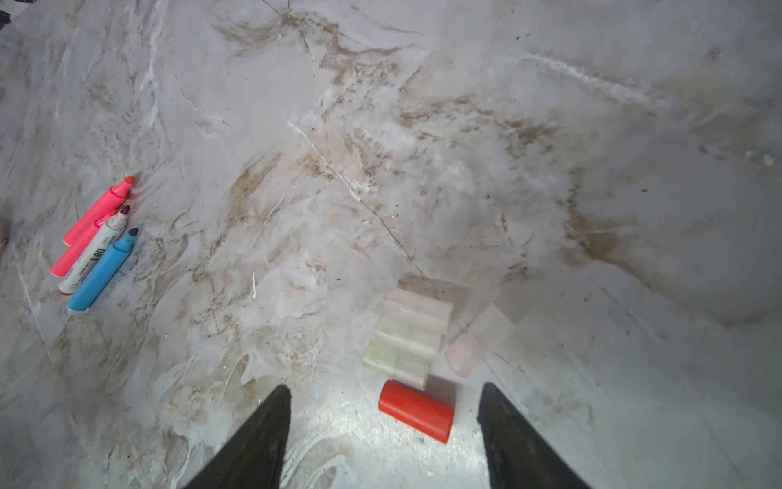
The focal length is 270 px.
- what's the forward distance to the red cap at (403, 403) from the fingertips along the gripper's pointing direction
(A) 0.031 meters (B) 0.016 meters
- A
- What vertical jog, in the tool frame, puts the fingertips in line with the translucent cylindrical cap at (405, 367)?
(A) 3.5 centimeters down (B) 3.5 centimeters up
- A
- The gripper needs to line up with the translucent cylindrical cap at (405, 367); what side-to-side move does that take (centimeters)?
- 1.0 centimeters right
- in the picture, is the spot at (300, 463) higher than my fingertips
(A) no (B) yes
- A
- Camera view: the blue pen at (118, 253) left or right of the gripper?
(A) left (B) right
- A
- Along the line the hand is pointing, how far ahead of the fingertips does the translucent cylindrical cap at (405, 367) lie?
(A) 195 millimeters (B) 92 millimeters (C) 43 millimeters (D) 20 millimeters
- C
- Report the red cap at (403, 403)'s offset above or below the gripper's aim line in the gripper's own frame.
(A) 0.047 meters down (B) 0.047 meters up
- A
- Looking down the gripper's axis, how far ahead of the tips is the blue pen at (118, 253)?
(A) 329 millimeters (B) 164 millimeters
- B
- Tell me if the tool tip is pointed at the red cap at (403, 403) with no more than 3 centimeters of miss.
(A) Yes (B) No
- B
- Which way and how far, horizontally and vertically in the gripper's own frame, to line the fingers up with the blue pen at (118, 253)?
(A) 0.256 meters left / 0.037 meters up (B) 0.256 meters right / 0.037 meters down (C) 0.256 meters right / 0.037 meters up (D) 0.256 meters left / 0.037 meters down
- D
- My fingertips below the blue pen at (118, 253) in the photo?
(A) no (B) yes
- B
